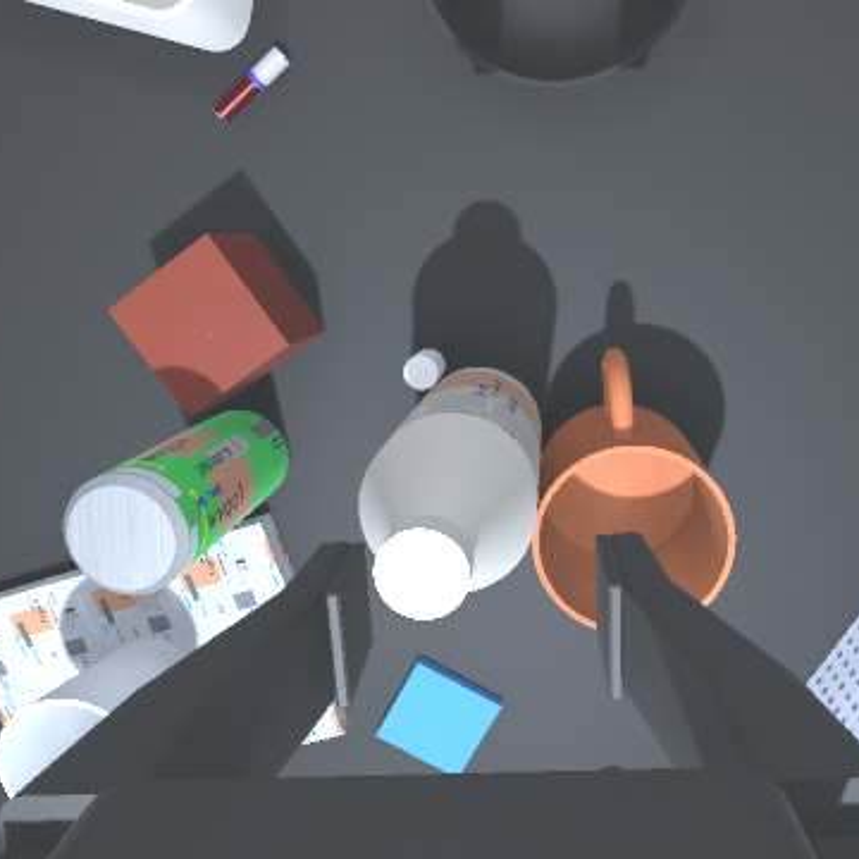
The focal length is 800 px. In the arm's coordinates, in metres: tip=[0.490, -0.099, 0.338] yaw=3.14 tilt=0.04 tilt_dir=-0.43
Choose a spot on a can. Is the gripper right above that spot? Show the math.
Can: pixel (172, 502)
Going straight down, the gripper lands at: (526, 372)
Offset right in the image ≈ -0.140 m
Offset up in the image ≈ -0.027 m
Image right, in the arm's axes = (cos(yaw), sin(yaw)) = (cos(3.14), sin(3.14)) = (-1.000, 0.002)
Image up, in the arm's axes = (-sin(yaw), cos(yaw)) = (-0.002, -1.000)
Move = offset right · image right + offset up · image up = -0.140 · (-1.000, 0.002) + (-0.027) · (-0.002, -1.000) = (0.140, 0.027) m
Target = tip + move = (0.490, -0.099) + (0.140, 0.027) = (0.630, -0.072) m
Distance to move = √(0.140² + 0.027²) = 0.143 m
Lined up (within 0.02 m)? 0.143 ≥ 0.02, so no
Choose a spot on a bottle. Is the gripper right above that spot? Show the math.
Bottle: pixel (454, 492)
Going straight down, the gripper lands at: (526, 372)
Offset right in the image ≈ -0.020 m
Offset up in the image ≈ -0.013 m
Image right, in the arm's axes = (cos(yaw), sin(yaw)) = (cos(3.14), sin(3.14)) = (-1.000, 0.002)
Image up, in the arm's axes = (-sin(yaw), cos(yaw)) = (-0.002, -1.000)
Move = offset right · image right + offset up · image up = -0.020 · (-1.000, 0.002) + (-0.013) · (-0.002, -1.000) = (0.020, 0.013) m
Target = tip + move = (0.490, -0.099) + (0.020, 0.013) = (0.510, -0.086) m
Distance to move = √(0.020² + 0.013²) = 0.024 m
Lined up (within 0.02 m)? 0.024 ≥ 0.02, so no
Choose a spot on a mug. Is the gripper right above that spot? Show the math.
Mug: pixel (626, 499)
Going straight down, the gripper lands at: (526, 372)
Offset right in the image ≈ 0.052 m
Offset up in the image ≈ -0.072 m
Image right, in the arm's axes = (cos(yaw), sin(yaw)) = (cos(3.14), sin(3.14)) = (-1.000, 0.002)
Image up, in the arm's axes = (-sin(yaw), cos(yaw)) = (-0.002, -1.000)
Move = offset right · image right + offset up · image up = 0.052 · (-1.000, 0.002) + (-0.072) · (-0.002, -1.000) = (-0.052, 0.072) m
Target = tip + move = (0.490, -0.099) + (-0.052, 0.072) = (0.438, -0.027) m
Distance to move = √((-0.052)² + 0.072²) = 0.089 m
Lined up (within 0.02 m)? 0.089 ≥ 0.02, so no
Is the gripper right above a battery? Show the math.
Battery: pixel (251, 84)
Going straight down, the gripper lands at: (526, 372)
Offset right in the image ≈ -0.131 m
Offset up in the image ≈ 0.152 m
Image right, in the arm's axes = (cos(yaw), sin(yaw)) = (cos(3.14), sin(3.14)) = (-1.000, 0.002)
Image up, in the arm's axes = (-sin(yaw), cos(yaw)) = (-0.002, -1.000)
Move = offset right · image right + offset up · image up = -0.131 · (-1.000, 0.002) + 0.152 · (-0.002, -1.000) = (0.131, -0.152) m
Target = tip + move = (0.490, -0.099) + (0.131, -0.152) = (0.621, -0.251) m
Distance to move = √(0.131² + (-0.152)²) = 0.201 m
Lined up (within 0.02 m)? 0.201 ≥ 0.02, so no
